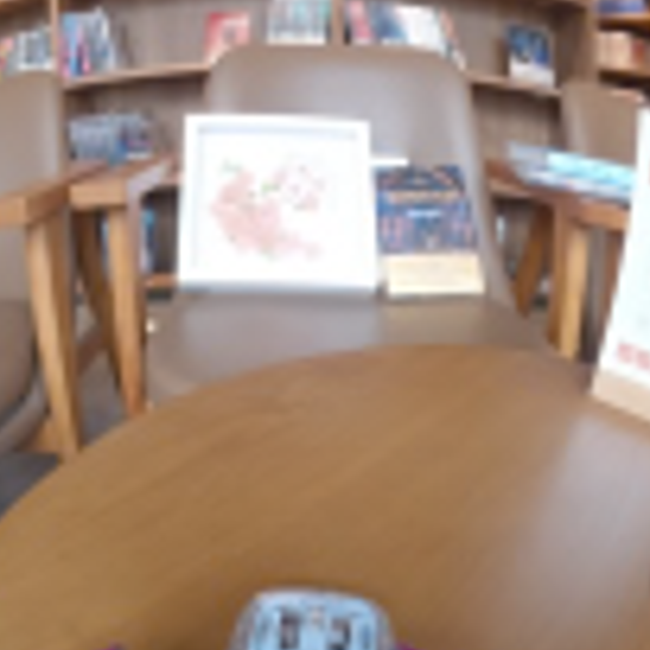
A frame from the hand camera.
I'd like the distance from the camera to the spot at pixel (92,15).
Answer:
148.3 cm
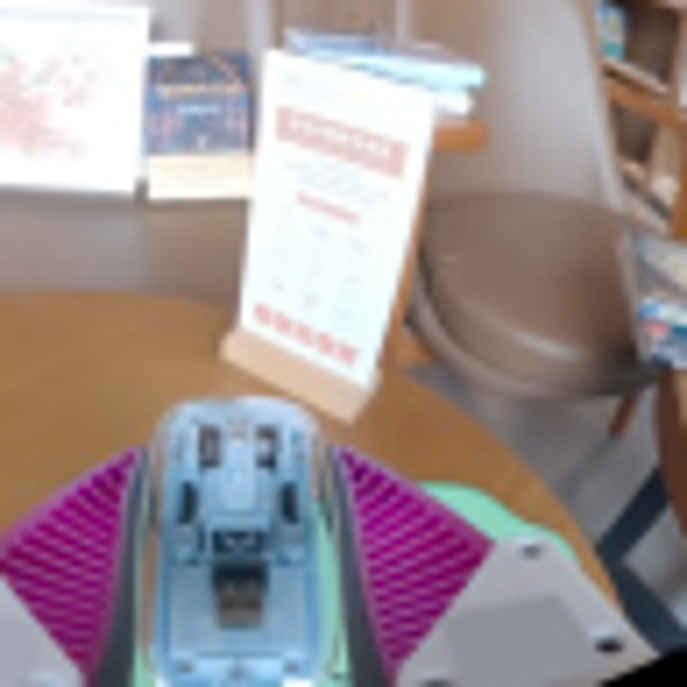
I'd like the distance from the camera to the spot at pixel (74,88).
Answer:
76.2 cm
